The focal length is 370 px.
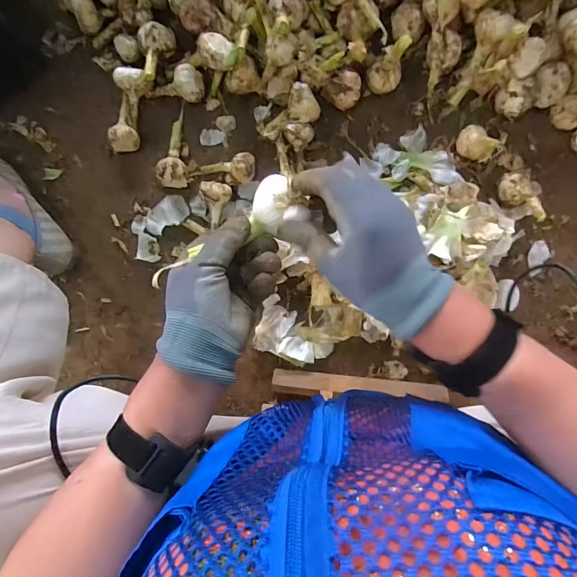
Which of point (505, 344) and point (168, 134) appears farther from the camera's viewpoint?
point (168, 134)

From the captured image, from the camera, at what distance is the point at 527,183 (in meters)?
0.574

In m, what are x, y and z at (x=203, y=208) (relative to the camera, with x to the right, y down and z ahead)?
(-0.141, -0.133, 0.623)

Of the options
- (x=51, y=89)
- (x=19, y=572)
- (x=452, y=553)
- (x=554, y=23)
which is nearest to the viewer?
(x=452, y=553)

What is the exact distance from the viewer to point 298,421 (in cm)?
28.2

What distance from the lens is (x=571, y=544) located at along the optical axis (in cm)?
15.0

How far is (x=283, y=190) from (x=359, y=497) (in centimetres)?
22.3

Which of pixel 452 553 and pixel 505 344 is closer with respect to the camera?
pixel 452 553

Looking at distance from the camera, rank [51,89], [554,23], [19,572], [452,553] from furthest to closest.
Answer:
[51,89] → [554,23] → [19,572] → [452,553]

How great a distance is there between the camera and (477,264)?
21.69 inches

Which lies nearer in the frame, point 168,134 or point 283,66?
point 283,66

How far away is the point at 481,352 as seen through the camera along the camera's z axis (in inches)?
10.21

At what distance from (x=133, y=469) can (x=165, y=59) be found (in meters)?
0.605

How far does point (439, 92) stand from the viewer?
592 mm

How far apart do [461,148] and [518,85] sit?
10.9 cm

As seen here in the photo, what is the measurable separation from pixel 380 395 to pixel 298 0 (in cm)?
54.2

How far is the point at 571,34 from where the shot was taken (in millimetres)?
512

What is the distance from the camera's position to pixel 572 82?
0.547m

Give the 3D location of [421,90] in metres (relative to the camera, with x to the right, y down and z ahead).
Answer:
(0.213, -0.316, 0.598)

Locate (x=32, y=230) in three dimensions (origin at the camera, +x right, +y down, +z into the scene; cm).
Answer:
(-38.3, -8.6, 55.9)

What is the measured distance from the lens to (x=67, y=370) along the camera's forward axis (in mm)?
661

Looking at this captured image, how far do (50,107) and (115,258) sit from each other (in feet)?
0.903

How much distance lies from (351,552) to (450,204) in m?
0.544
